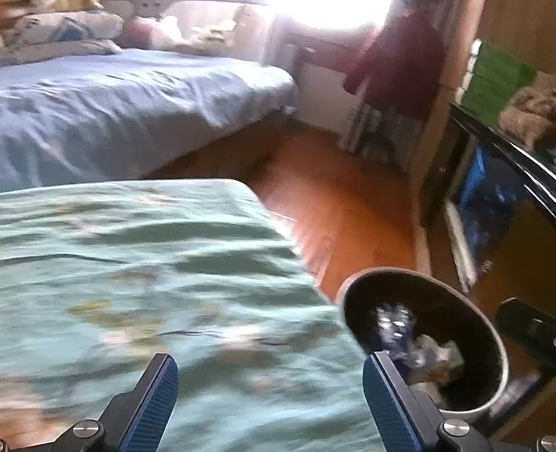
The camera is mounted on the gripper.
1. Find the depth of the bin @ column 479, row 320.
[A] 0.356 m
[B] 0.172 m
[A] 0.356 m
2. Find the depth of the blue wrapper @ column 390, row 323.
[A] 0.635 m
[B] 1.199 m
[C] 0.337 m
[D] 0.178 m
[C] 0.337 m
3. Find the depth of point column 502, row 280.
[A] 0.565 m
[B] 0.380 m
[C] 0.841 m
[A] 0.565 m
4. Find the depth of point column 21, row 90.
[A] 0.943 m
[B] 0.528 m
[B] 0.528 m
